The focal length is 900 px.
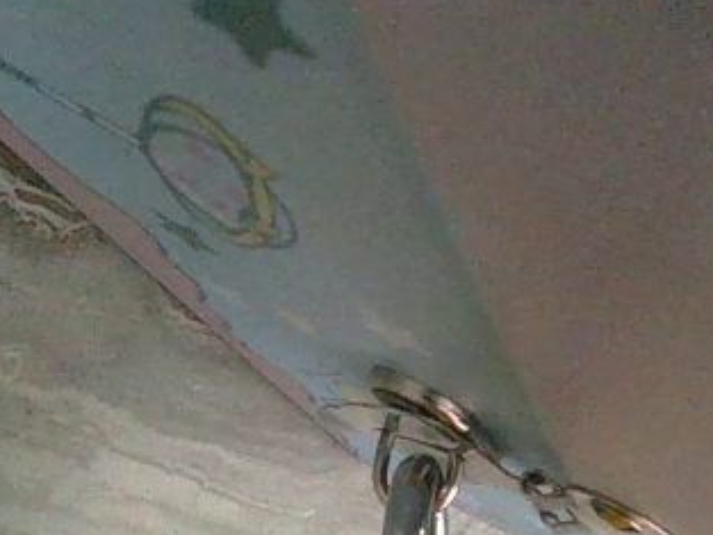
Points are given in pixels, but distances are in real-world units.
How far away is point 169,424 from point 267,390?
0.021 meters

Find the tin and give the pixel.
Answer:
[105, 67]

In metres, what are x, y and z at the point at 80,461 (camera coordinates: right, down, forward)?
(-0.036, 0.025, 0.115)

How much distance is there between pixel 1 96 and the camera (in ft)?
0.271

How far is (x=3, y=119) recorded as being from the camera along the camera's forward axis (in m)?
0.086

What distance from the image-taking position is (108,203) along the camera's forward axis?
0.095 metres

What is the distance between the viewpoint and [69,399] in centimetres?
11.0

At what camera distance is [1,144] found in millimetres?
93

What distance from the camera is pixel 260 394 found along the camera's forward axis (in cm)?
14.3

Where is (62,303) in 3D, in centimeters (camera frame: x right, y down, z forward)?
(-3.4, 0.4, 10.5)

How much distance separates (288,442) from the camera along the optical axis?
0.153 meters

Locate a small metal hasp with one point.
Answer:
[436, 413]

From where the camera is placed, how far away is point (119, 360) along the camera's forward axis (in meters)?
0.115
